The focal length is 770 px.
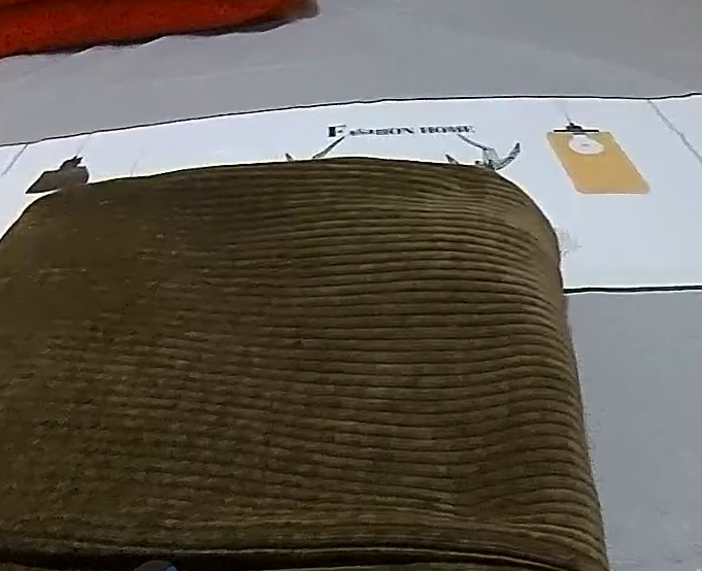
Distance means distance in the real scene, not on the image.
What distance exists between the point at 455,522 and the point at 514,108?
0.543m

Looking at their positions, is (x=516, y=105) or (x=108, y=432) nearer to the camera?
(x=108, y=432)

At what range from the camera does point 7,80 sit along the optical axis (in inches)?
36.41

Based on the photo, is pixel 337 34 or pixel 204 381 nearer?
pixel 204 381

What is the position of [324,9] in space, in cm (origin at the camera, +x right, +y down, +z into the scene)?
(-4.5, -39.3, 104.9)

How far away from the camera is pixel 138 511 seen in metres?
0.264

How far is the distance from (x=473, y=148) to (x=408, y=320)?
0.346m

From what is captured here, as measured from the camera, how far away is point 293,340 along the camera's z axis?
0.333 metres

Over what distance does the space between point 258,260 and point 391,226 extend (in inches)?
2.75

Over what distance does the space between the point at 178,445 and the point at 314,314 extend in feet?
0.295

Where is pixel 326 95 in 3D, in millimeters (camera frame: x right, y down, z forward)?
(-28, -196, 780)

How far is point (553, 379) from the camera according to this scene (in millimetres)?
311

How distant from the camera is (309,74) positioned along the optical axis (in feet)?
2.737

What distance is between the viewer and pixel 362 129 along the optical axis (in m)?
0.700

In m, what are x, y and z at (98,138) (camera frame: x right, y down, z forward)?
(-0.250, -0.149, 0.726)

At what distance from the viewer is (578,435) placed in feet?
0.960

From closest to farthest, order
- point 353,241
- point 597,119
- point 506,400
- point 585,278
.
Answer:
point 506,400
point 353,241
point 585,278
point 597,119

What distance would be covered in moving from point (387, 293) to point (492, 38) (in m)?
0.663

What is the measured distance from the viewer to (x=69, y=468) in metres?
0.282

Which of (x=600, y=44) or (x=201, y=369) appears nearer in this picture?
(x=201, y=369)

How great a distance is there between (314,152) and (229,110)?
0.149 meters

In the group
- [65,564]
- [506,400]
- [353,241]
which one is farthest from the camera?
[353,241]

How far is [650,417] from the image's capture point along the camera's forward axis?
0.354m
